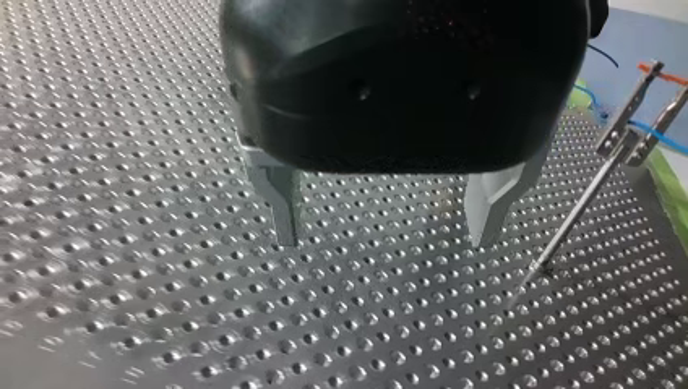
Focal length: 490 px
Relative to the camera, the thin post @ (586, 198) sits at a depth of 35 cm.
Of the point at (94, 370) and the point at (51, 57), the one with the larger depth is the point at (51, 57).
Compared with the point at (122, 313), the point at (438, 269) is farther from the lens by 10 cm.
